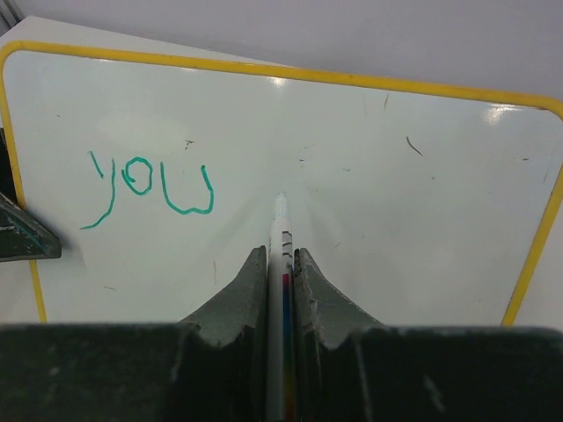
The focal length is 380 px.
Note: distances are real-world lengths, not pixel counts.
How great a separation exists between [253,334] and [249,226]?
175mm

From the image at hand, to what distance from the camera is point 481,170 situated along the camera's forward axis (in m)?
0.216

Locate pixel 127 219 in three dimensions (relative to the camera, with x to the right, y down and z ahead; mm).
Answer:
(-111, 6, 277)

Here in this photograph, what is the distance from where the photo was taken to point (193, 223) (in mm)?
264

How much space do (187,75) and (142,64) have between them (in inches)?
1.33

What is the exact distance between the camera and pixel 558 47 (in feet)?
1.568

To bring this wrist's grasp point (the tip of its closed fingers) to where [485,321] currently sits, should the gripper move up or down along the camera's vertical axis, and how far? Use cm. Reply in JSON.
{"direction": "down", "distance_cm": 5.4}

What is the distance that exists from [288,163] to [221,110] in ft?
0.178

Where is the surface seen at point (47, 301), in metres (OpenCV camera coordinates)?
(-0.190, 0.074, 0.310)

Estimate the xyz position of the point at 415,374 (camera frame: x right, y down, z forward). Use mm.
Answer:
(11, 14, 31)

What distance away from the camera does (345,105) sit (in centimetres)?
22.3

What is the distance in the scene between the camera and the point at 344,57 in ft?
1.925

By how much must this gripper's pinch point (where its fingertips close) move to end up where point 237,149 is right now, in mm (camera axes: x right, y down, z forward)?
(-28, -57, 94)

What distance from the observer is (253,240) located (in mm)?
253

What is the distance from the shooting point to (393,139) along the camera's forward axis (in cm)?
22.1

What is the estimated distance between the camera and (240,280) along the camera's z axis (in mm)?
107

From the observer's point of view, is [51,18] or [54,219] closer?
[54,219]

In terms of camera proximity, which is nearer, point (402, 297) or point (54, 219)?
point (402, 297)

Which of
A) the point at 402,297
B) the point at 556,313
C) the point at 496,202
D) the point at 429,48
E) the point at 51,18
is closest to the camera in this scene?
the point at 496,202

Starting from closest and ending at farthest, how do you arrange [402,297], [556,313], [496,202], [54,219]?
[496,202]
[402,297]
[54,219]
[556,313]

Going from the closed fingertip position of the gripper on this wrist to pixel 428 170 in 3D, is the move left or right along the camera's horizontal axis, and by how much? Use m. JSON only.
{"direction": "right", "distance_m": 0.086}

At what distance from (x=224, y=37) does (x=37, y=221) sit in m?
0.471

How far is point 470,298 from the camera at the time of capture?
24.0cm

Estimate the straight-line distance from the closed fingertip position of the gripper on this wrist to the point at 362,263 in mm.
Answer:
111

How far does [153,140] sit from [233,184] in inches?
2.49

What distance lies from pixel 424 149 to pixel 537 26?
393 mm

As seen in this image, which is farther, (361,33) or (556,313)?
(361,33)
